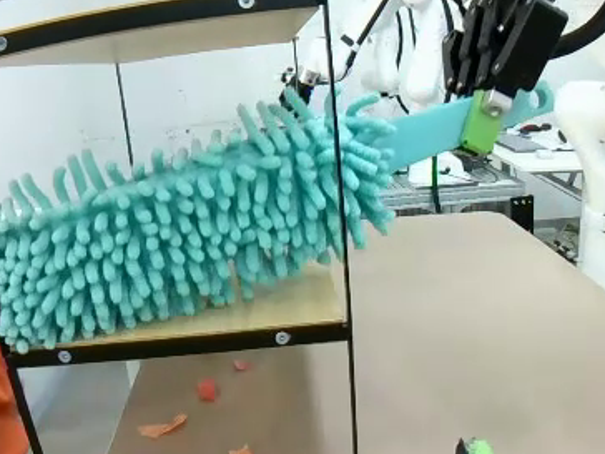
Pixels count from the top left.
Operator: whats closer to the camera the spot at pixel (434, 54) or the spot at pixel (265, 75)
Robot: the spot at pixel (434, 54)
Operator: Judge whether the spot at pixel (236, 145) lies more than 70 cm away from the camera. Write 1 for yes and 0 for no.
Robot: 0
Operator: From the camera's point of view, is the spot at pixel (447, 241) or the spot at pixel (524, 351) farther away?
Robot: the spot at pixel (447, 241)
